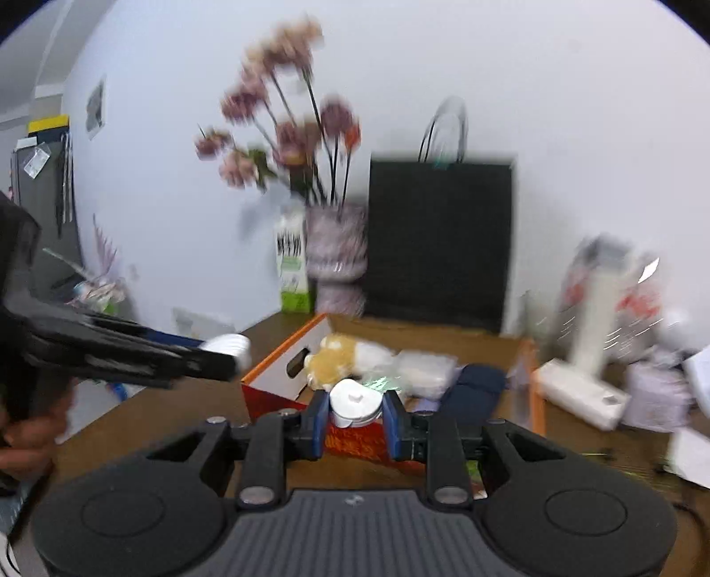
Who's closer to the camera, pixel (x=286, y=96) or pixel (x=173, y=243)?
Answer:
pixel (x=286, y=96)
Going by depth from the camera, is pixel (x=326, y=38) the nearer one relative to pixel (x=108, y=531)? Return a boolean.
Answer:
false
Could you work out the distance between pixel (x=572, y=435) and pixel (x=286, y=96), in meters? No need to be exact. Just the number.
Answer:
0.85
Looking at this photo, what's the depth of pixel (x=572, y=435), in meters? No need to be exact. Just the number.
Answer:
0.34
what is distance of pixel (x=560, y=77) to the camera
Measure in meters. No need to be exact. Just the number.
Answer:
0.37
Give me the depth of pixel (x=140, y=151). Measure in meters. No need to be exact. Just the number.
Answer:
1.02
